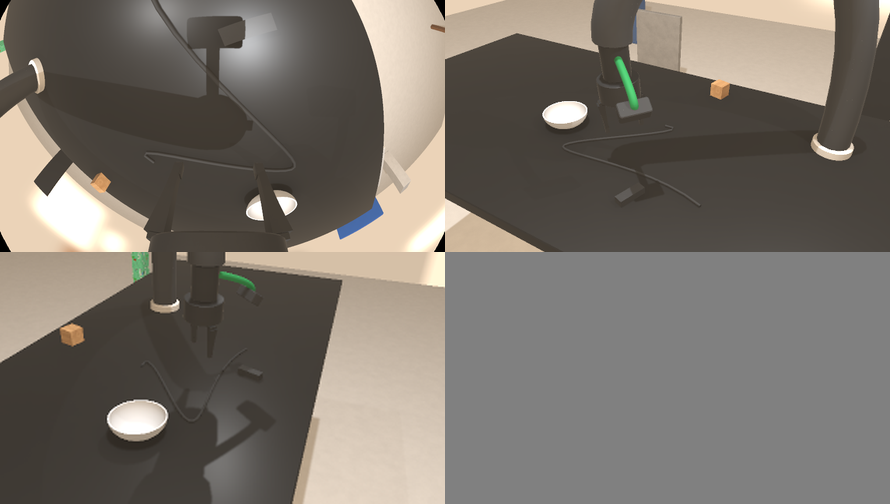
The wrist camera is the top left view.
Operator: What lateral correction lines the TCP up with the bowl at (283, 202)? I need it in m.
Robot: Right 0.143 metres
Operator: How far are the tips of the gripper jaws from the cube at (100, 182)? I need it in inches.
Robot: Approx. 14.8 inches
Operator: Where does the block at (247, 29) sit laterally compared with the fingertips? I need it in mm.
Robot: Right 29 millimetres
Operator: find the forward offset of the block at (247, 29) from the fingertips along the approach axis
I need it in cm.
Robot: Approx. 6.7 centimetres
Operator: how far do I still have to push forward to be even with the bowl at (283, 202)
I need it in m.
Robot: Approx. 0.063 metres
